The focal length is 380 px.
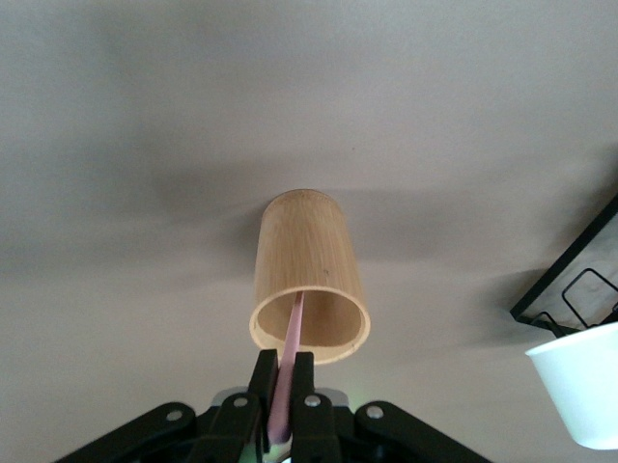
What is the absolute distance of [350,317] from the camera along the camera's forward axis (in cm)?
27.4

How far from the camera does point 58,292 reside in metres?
0.389

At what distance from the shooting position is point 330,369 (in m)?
0.493

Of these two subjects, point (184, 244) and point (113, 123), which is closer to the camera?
point (113, 123)

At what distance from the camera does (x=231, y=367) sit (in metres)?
0.479

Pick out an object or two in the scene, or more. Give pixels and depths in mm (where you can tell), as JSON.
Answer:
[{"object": "pale pink chopstick", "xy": [290, 357]}, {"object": "tilted cylinder", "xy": [307, 280], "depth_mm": 233}, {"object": "black wire rack", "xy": [579, 280]}, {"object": "white bowl", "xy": [579, 387], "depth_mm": 314}]

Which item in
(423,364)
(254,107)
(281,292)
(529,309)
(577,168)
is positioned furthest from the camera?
(423,364)

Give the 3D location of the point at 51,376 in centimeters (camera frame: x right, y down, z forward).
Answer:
(-33.1, 18.3, 47.2)

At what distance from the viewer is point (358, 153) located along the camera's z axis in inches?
12.46

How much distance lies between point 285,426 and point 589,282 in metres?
0.430

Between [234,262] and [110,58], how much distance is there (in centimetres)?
20.3

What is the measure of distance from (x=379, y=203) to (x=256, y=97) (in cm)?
14.3

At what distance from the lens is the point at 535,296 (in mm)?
415

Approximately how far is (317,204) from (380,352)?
0.837 feet

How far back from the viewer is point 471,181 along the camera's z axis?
0.338m

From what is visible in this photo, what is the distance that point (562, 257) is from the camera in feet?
1.292

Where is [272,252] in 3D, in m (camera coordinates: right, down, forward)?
(-0.028, 0.014, 0.269)
